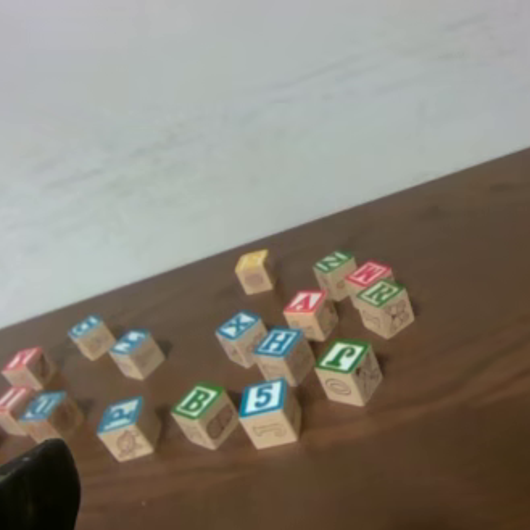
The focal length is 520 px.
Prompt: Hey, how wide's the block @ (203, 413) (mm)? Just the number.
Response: 41

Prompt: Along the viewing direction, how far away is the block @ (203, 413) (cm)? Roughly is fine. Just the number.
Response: 34

